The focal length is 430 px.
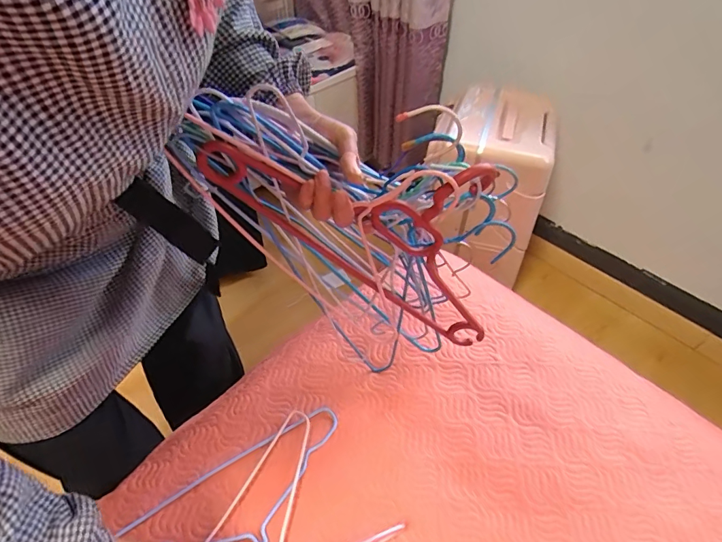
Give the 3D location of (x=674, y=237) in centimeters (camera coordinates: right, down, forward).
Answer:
(83.1, -8.9, 115.6)

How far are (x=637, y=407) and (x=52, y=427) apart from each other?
0.731 meters

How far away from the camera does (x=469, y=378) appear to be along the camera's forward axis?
24.19 inches

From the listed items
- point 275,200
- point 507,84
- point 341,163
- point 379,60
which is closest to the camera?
point 341,163

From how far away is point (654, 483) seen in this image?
0.521 meters

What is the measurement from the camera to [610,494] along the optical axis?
0.513 meters

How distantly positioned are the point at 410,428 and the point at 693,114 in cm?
87.6

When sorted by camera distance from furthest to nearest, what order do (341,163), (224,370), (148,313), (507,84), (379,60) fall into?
1. (379,60)
2. (507,84)
3. (224,370)
4. (148,313)
5. (341,163)

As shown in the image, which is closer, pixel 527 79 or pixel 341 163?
pixel 341 163

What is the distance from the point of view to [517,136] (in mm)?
1063

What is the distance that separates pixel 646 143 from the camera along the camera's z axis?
109.9 centimetres

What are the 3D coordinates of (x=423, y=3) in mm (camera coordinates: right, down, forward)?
(178, -767, 1234)

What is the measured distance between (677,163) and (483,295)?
2.198ft

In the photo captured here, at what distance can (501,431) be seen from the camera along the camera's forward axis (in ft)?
1.839

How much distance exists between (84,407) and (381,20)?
1.351 m

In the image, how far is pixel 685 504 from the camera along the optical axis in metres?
0.505

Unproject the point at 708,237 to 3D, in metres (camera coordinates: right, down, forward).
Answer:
(0.828, -0.079, 1.041)

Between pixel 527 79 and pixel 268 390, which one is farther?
pixel 527 79

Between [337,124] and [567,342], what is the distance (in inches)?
19.03

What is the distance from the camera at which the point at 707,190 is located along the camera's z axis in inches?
38.21

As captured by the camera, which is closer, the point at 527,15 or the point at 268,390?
the point at 268,390

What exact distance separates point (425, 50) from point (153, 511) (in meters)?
1.331

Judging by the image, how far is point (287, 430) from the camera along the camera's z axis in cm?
56.1
